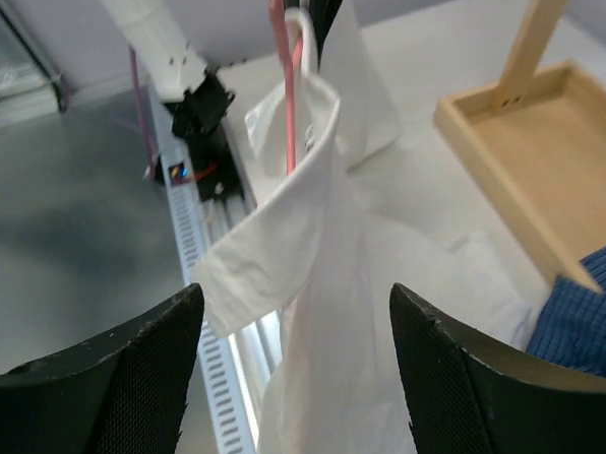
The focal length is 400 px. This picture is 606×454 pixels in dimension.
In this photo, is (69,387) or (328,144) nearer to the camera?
(69,387)

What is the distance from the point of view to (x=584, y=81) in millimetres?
623

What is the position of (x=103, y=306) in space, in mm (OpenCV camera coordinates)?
(-277, 110, 548)

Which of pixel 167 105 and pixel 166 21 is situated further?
pixel 167 105

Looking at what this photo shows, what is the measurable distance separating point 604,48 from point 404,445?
0.787 meters

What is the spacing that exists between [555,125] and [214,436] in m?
0.677

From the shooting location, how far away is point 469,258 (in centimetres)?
52.9

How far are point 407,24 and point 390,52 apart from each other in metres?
0.100

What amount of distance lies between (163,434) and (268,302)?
0.302ft

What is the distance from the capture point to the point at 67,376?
0.222 ft

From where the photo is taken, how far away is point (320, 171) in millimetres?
177

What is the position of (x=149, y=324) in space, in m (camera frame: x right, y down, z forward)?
(-0.040, 0.025, 0.102)

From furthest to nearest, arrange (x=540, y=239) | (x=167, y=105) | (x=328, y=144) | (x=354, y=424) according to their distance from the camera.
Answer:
1. (x=167, y=105)
2. (x=540, y=239)
3. (x=354, y=424)
4. (x=328, y=144)

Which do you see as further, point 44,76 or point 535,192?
point 44,76

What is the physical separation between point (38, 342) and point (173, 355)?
533 mm

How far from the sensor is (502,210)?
550mm

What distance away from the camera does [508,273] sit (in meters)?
0.513

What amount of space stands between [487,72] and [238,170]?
1.600ft

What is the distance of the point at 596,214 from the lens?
544 mm

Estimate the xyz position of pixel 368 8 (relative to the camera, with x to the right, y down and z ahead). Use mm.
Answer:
(145, -484, 886)

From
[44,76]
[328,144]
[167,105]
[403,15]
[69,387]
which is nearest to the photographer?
[69,387]

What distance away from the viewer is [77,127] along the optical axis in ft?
2.500

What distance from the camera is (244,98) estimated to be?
0.762m
